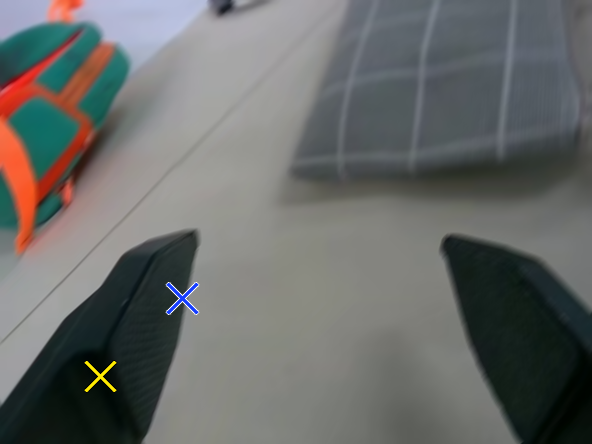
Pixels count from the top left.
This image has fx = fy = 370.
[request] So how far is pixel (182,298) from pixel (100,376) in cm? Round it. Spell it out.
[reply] Three centimetres.
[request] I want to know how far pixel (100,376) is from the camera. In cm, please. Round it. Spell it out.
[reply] Six centimetres.
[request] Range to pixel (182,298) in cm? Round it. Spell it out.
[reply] Nine centimetres.
